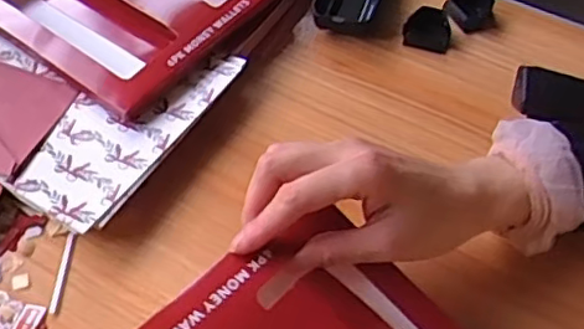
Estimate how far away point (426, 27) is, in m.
0.58
